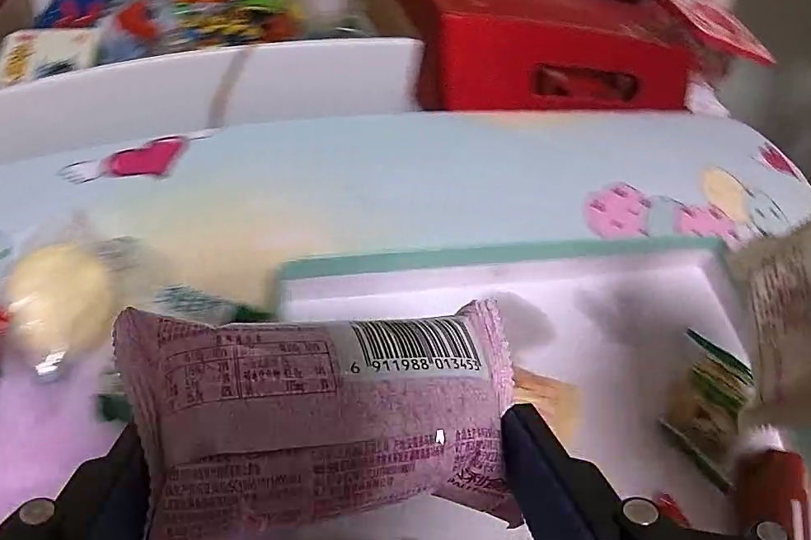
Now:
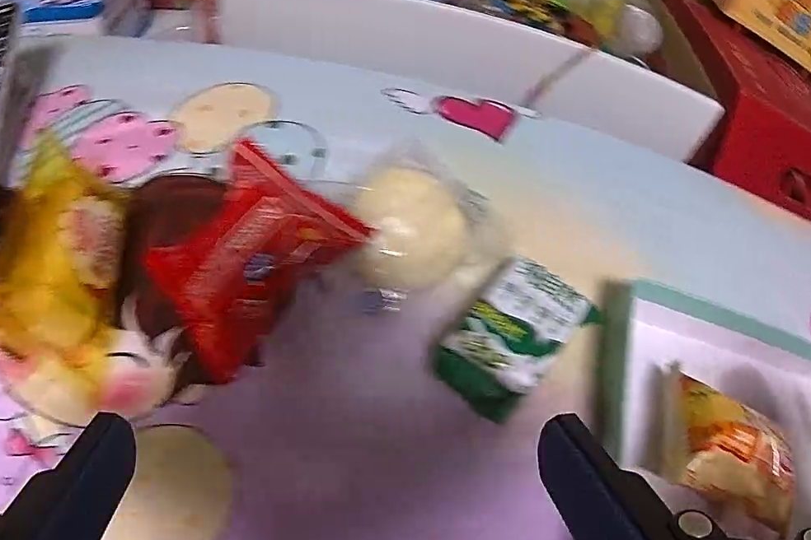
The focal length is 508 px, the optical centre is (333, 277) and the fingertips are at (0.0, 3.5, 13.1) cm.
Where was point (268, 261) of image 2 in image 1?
out of view
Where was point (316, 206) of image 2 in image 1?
out of view
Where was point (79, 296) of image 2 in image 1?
out of view
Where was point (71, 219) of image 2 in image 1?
out of view
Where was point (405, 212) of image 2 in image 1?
[41, 287]
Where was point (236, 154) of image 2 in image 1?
out of view
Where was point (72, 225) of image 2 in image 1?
out of view
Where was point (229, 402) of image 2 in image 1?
out of view
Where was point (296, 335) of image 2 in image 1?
[3, 418]
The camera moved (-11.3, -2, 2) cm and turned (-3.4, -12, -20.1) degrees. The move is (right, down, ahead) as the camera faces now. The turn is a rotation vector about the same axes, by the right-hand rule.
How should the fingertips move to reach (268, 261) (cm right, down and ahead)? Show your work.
Match in image 1: out of view, so can't triangulate
Depth ≈ 18.6 cm
Right of the camera = (x − centre x) × depth ÷ focal length = (268 − 333) × 18.6 ÷ 508 = -2.4 cm
Down from the camera = (y − centre y) × depth ÷ focal length = (261 − 277) × 18.6 ÷ 508 = -0.6 cm
Offset = (right, down, depth) − fingertips = (-2.4, -0.6, 18.6) − (0.0, 3.5, 13.1) = (-2.4, -4.1, 5.5) cm
Between the fingers? no
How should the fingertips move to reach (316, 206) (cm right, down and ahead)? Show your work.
Match in image 1: out of view, so can't triangulate
Depth ≈ 20.1 cm
Right of the camera = (x − centre x) × depth ÷ focal length = (316 − 333) × 20.1 ÷ 508 = -0.7 cm
Down from the camera = (y − centre y) × depth ÷ focal length = (206 − 277) × 20.1 ÷ 508 = -2.8 cm
Offset = (right, down, depth) − fingertips = (-0.7, -2.8, 20.1) − (0.0, 3.5, 13.1) = (-0.7, -6.3, 7.0) cm
Between the fingers? no
